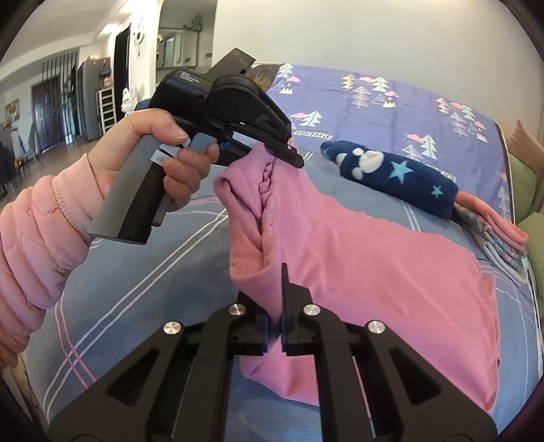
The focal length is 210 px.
In the comparison between pixel (324, 280) and pixel (157, 113), the closer to the camera is pixel (157, 113).
In the comparison between pixel (190, 78) and pixel (352, 60), the closer to the camera is pixel (190, 78).
In the comparison between pixel (304, 76) and pixel (391, 187), the closer to the camera is pixel (391, 187).
Measured from the camera, pixel (433, 250) is 25.5 centimetres away.
Taking depth into account, pixel (324, 280) and pixel (433, 250) are 20.5 centimetres apart.
distance from pixel (157, 113) to pixel (352, 60) is roughly 137.8 centimetres
